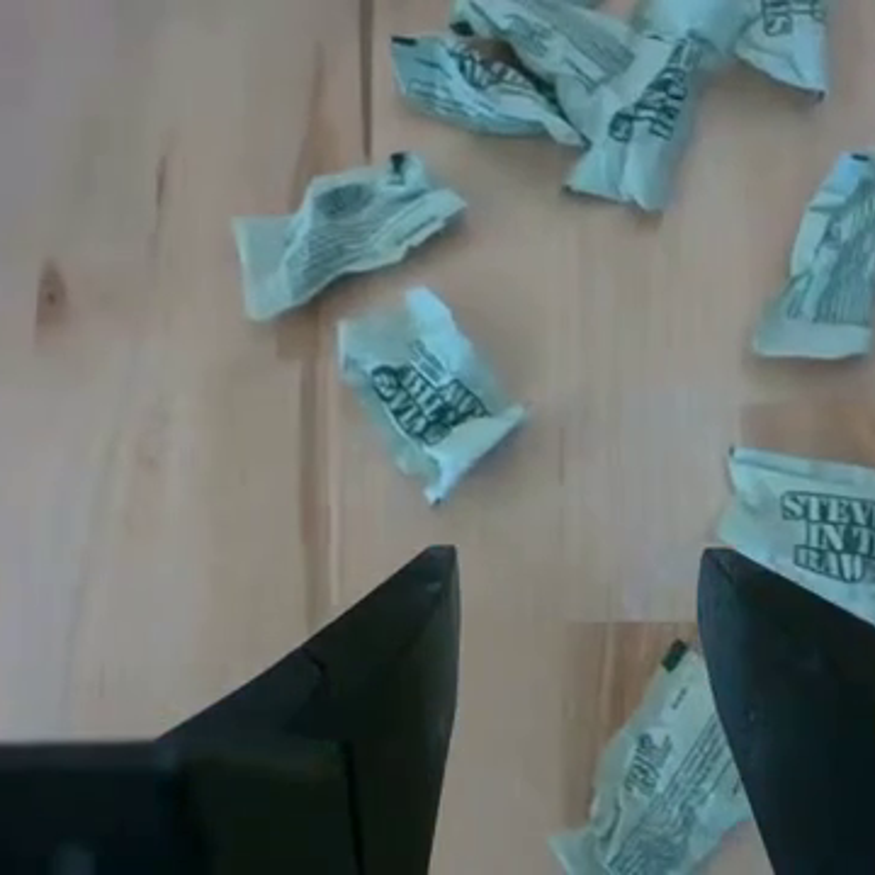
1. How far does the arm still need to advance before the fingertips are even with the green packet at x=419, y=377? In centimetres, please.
Around 7.9 cm.
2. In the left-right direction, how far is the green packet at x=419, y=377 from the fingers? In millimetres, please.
31 mm to the left.
